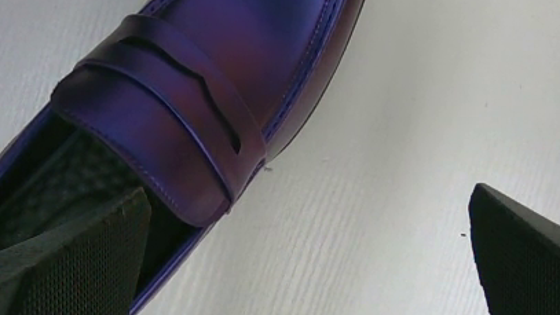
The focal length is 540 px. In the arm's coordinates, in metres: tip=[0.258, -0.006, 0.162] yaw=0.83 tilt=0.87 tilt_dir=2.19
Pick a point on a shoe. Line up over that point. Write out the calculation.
Shoe: pixel (209, 79)
Where the gripper would land: (256, 165)
Offset right in the picture ≈ -0.021 m
Offset up in the picture ≈ 0.036 m
Picture right, in the arm's axes = (cos(yaw), sin(yaw)) = (cos(0.83), sin(0.83)) = (0.675, 0.738)
Picture up, in the arm's axes = (-sin(yaw), cos(yaw)) = (-0.738, 0.675)
Move = offset right × picture right + offset up × picture up = -0.021 × (0.675, 0.738) + 0.036 × (-0.738, 0.675) = (-0.041, 0.009) m
New position = tip + move = (0.258, -0.006) + (-0.041, 0.009) = (0.217, 0.003) m
Distance to move = √((-0.041)² + 0.009²) = 0.042 m
Lined up before the move (within 0.02 m)? 0.042 ≥ 0.02, so no
